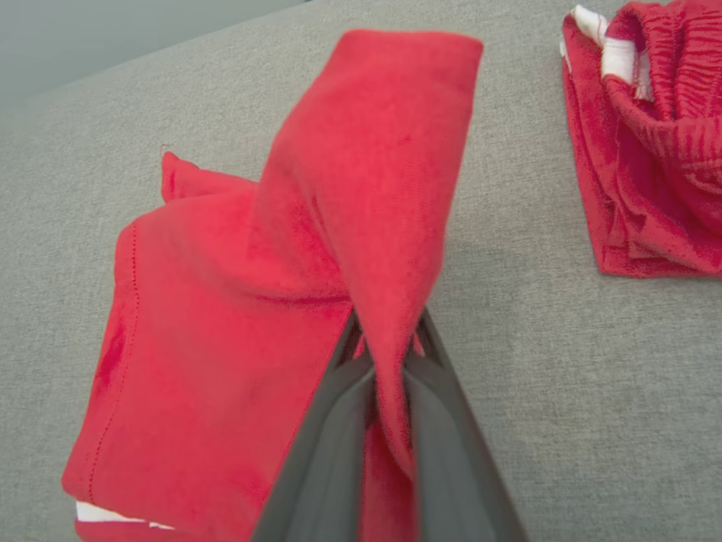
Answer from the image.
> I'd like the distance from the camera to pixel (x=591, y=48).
20.1 cm
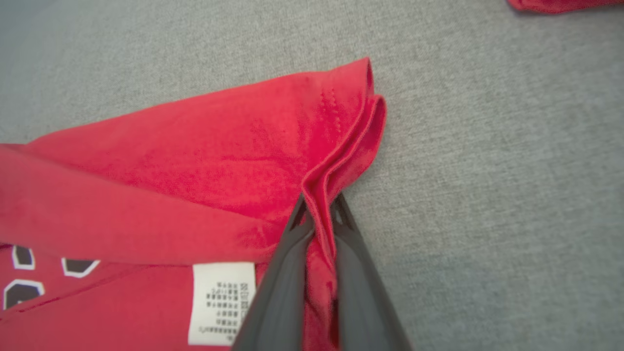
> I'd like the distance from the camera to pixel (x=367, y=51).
11.3 cm
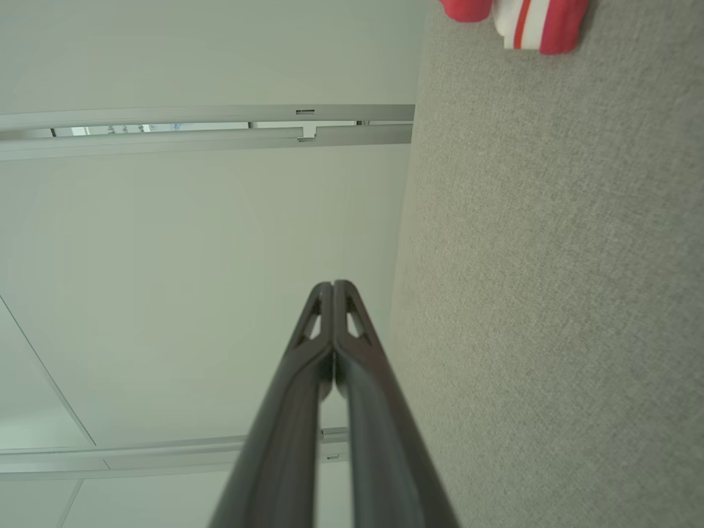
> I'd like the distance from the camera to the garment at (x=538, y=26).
16.3 cm
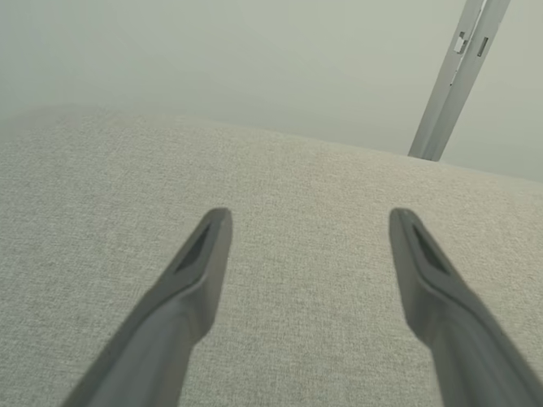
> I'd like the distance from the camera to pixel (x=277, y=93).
77.0 cm
